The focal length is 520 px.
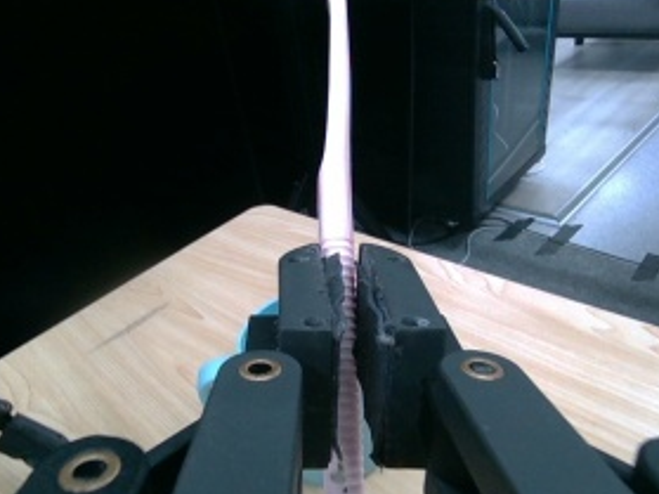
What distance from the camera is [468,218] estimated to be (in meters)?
1.659

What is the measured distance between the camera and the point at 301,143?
1.517 m

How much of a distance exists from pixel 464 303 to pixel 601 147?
2007 mm

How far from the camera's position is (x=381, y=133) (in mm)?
1469

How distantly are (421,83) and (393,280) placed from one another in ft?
4.770

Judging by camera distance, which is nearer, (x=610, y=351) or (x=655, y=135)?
(x=610, y=351)

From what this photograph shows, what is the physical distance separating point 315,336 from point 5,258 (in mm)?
1049

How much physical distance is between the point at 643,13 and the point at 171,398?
3.122 m

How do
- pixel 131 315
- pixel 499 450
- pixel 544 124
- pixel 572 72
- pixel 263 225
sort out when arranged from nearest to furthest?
pixel 499 450 → pixel 131 315 → pixel 263 225 → pixel 544 124 → pixel 572 72

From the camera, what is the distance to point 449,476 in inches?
2.87

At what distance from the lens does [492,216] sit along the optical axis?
181.6cm

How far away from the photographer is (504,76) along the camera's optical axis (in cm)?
153.5

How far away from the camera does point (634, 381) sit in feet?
1.183

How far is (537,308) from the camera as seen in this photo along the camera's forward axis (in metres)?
0.433

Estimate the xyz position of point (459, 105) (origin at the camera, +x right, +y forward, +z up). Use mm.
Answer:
(354, 1444, 388)

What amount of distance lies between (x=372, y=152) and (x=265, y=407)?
1495 millimetres

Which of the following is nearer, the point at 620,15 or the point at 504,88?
the point at 504,88

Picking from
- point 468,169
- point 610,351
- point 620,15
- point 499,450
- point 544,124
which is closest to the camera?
point 499,450

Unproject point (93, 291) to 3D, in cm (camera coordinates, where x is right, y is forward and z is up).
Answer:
(-52.1, 109.8, -9.9)

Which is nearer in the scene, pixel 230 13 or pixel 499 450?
pixel 499 450

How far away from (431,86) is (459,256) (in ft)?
1.724

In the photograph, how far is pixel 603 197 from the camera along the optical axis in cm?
183.3

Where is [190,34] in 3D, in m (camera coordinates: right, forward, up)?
(-0.313, 1.143, 0.476)
